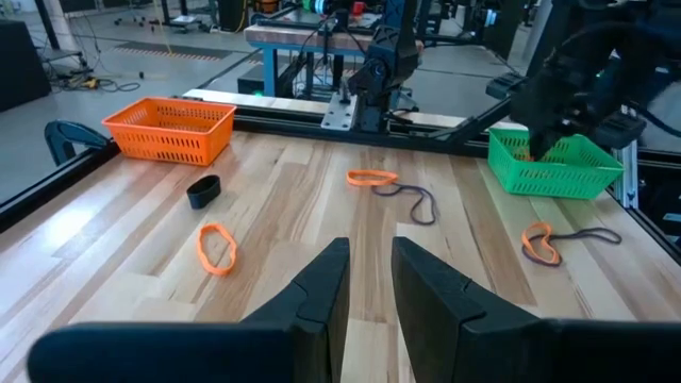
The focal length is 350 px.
<question>I need to know whether the orange basket seen at 183,134 is less than 1000 mm from the hand's fingertips.</question>
<answer>yes</answer>
